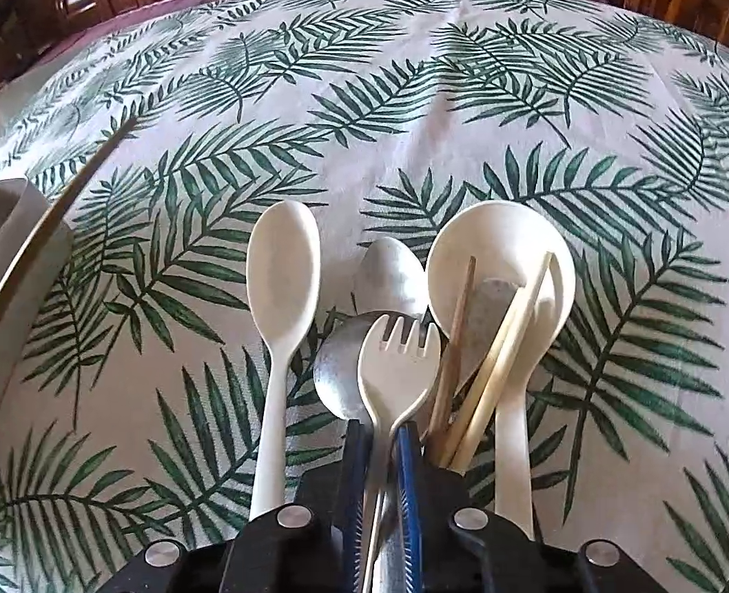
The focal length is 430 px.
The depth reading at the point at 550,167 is 0.200 m.
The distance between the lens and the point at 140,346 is 0.175 m.
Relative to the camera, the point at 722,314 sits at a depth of 0.143 m.
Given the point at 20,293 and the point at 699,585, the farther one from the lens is the point at 20,293.
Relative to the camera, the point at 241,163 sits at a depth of 0.232 m.
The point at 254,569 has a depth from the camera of 0.061 m.
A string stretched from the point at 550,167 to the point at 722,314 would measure 0.115 m.
